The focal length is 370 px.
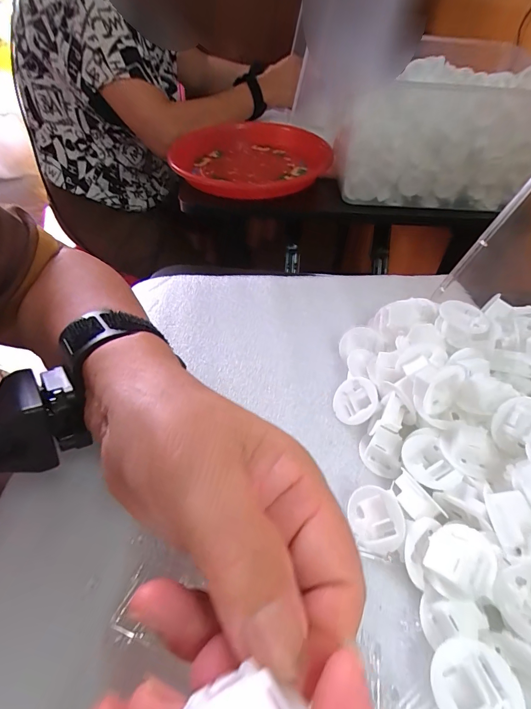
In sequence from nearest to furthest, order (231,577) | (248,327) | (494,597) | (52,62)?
(231,577)
(494,597)
(248,327)
(52,62)

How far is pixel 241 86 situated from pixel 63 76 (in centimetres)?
30.0

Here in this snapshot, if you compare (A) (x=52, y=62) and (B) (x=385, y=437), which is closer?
(B) (x=385, y=437)

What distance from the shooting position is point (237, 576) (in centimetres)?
9.5

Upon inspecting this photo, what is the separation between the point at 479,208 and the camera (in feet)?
1.668

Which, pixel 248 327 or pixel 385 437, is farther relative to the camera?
pixel 248 327

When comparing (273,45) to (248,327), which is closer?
(248,327)

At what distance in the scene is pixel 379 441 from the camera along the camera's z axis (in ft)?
0.759

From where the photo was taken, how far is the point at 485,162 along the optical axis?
450 mm

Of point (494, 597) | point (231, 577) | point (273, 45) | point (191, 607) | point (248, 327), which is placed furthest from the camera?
point (273, 45)

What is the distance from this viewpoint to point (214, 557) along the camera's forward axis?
0.098 m

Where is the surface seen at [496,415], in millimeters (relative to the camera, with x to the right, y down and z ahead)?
(130, 34, 208)

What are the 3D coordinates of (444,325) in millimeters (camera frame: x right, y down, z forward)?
(124, -20, 254)

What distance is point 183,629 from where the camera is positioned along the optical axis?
11.2 cm

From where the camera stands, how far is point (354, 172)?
0.494m

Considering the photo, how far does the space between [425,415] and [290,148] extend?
530mm

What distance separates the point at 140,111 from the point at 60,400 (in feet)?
1.946

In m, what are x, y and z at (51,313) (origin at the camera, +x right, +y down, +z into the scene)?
(-0.132, -0.025, 0.227)

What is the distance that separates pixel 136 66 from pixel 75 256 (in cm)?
48.3

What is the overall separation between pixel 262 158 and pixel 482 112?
310 mm

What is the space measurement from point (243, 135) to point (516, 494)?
0.636 m

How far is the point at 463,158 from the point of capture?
0.456m

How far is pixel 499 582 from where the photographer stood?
0.534 feet
